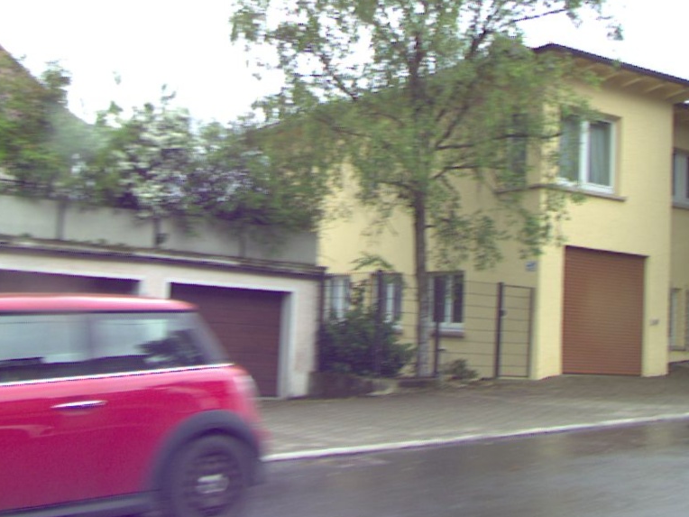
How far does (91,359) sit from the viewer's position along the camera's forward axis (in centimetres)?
490

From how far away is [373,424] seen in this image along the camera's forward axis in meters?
9.86

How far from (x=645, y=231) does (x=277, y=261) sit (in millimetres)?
7825

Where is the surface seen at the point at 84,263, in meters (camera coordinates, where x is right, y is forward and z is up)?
(-4.01, 13.25, -0.08)

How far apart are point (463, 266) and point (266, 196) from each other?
5.26m

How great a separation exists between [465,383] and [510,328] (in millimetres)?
2807

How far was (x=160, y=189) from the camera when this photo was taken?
1384 cm

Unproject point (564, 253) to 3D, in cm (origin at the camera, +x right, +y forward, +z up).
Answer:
(404, 1772, 8)

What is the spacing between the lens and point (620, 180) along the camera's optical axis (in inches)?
729

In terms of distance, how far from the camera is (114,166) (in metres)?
13.2

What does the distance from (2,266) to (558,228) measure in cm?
1016

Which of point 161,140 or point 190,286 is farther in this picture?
point 190,286

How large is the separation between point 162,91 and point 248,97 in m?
3.38

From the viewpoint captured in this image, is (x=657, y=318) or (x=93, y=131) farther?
(x=657, y=318)

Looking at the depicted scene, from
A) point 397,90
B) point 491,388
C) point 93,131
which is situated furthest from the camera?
point 397,90

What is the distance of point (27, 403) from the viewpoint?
177 inches

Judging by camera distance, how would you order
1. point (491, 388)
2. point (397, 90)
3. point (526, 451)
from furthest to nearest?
point (397, 90) > point (526, 451) > point (491, 388)

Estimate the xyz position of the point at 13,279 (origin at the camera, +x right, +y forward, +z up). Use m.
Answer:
(-5.01, 12.89, -0.30)

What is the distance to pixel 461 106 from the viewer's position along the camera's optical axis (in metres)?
16.3

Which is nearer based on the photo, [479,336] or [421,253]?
[479,336]

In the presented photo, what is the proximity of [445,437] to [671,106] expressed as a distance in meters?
14.5

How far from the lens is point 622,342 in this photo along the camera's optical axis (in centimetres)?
1862

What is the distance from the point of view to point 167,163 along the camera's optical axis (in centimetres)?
1384
